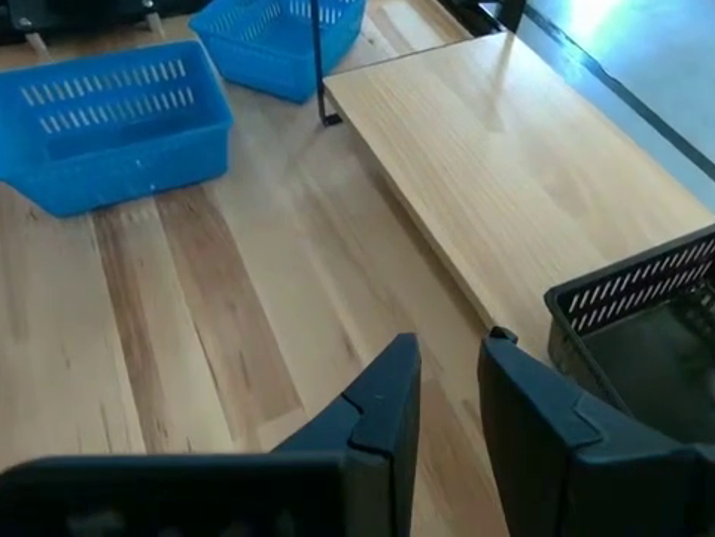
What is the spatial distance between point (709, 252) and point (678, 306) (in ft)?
0.13

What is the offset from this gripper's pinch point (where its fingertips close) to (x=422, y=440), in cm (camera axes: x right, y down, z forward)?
(1.7, 8.3, 17.6)

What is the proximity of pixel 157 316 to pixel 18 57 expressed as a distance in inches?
13.19

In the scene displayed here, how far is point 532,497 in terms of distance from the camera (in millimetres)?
72

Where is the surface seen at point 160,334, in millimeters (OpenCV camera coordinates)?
(-124, 42, 321)

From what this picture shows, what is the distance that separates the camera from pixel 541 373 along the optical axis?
80mm

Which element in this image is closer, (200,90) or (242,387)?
(242,387)

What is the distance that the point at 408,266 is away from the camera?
13.91 inches

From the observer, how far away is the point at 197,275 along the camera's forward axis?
0.35 meters

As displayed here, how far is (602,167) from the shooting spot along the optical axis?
34.7 cm

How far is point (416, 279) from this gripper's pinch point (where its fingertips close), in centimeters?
24.0

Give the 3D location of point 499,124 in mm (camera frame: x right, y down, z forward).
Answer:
(111, -112, 369)

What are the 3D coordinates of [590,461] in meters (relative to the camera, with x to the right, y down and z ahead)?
(0.027, 0.023, 0.054)

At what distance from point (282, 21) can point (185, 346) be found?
0.38 m

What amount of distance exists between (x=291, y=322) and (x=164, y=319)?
0.265 ft

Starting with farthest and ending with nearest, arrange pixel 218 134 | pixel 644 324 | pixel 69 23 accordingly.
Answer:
pixel 69 23 > pixel 218 134 > pixel 644 324

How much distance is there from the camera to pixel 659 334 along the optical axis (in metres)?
0.27

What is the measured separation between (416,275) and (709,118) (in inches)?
79.77

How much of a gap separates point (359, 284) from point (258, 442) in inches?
4.81

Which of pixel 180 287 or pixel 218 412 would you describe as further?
pixel 180 287

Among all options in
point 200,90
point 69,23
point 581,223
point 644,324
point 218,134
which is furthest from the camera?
point 69,23

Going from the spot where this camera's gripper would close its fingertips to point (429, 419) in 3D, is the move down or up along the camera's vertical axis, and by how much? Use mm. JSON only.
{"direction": "down", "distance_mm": 73}

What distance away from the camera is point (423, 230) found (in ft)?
1.05

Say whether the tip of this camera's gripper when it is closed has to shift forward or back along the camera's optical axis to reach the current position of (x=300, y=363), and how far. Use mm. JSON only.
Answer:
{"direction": "forward", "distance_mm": 203}

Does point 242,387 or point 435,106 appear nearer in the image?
point 242,387

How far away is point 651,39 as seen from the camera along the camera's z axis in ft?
6.82

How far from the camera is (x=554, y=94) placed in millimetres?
392
